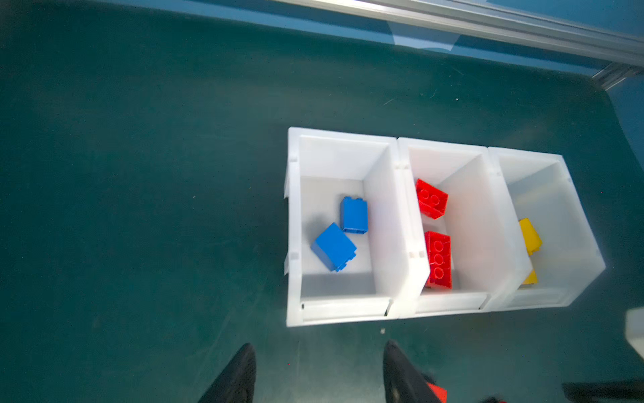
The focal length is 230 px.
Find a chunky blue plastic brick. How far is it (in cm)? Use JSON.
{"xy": [334, 248], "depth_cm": 24.6}
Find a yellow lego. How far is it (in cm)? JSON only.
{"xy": [533, 241], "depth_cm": 30.1}
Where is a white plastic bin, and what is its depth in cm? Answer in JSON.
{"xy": [567, 262], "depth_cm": 28.4}
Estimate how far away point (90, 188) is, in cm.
24.8
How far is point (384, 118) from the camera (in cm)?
35.7
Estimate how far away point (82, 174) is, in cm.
25.0
